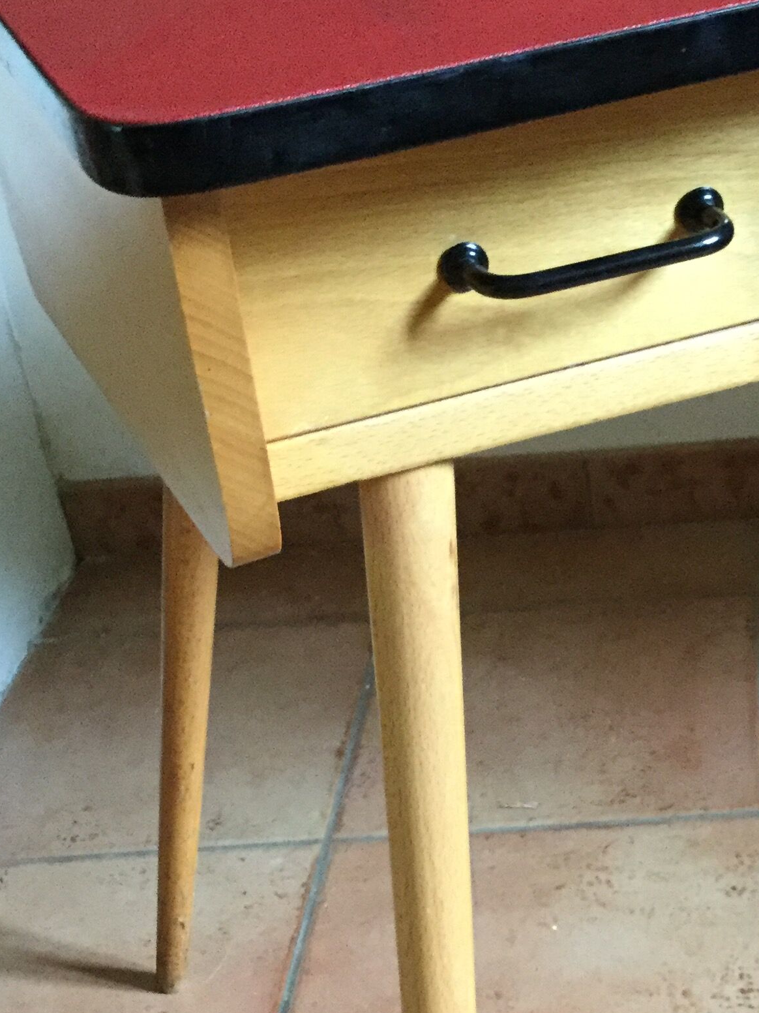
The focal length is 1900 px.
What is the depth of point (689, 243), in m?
0.633
